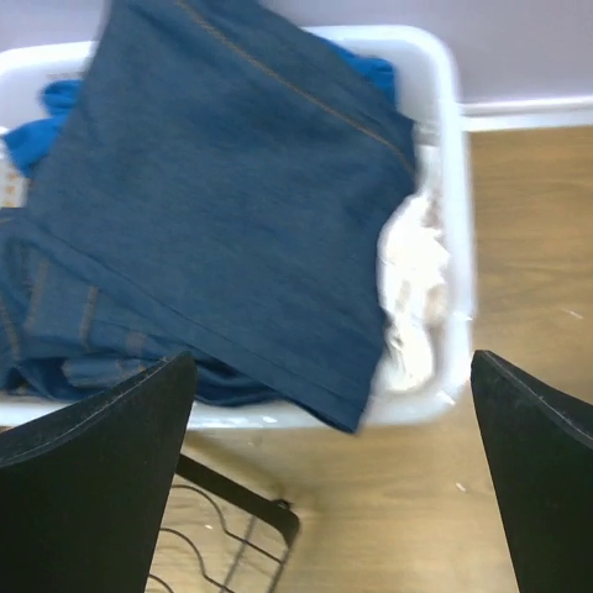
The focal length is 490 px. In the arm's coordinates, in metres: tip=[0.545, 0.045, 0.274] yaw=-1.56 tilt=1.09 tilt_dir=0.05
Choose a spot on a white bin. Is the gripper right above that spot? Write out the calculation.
White bin: at (5, 87)
Going straight down, the gripper lands at: (358, 382)
Error right in the picture ~ -0.256 m
Error up in the picture ~ 0.216 m
Picture right, in the arm's axes = (cos(yaw), sin(yaw)) = (cos(-1.56), sin(-1.56)) = (0.011, -1.000)
Picture up, in the arm's axes = (-sin(yaw), cos(yaw)) = (1.000, 0.011)
Move = error right * picture right + error up * picture up = -0.256 * (0.011, -1.000) + 0.216 * (1.000, 0.011) = (0.213, 0.258) m
Goal = tip + move = (0.545, 0.045) + (0.213, 0.258) = (0.758, 0.303) m
Length of the move = sqrt(0.213**2 + 0.258**2) = 0.335 m
Lined up (within 0.02 m)? 0.335 >= 0.02, so no
